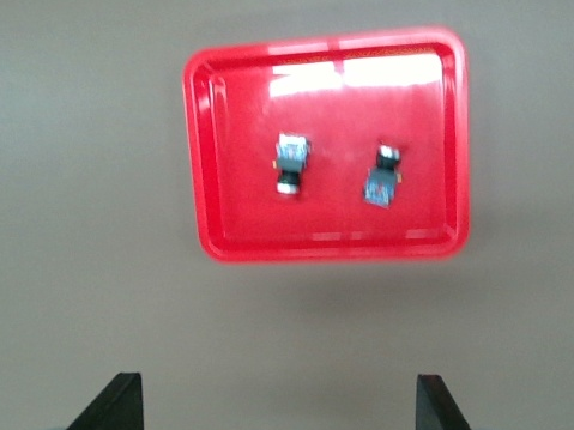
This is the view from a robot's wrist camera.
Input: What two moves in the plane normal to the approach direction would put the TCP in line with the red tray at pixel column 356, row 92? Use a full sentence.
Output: The gripper is lined up with the red tray once it moves 6.5 cm right and 16.6 cm up.
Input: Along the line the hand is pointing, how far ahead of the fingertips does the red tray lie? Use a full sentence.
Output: The along-axis distance from the fingertips to the red tray works out to 41.0 cm.
